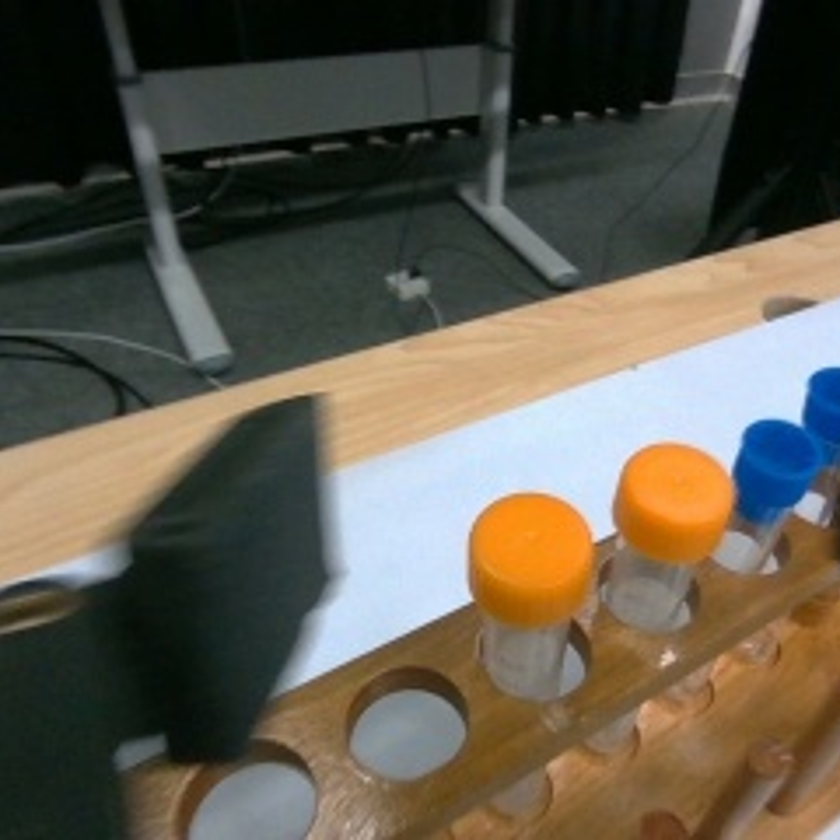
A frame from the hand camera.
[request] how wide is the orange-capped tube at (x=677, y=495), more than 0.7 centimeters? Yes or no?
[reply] Yes
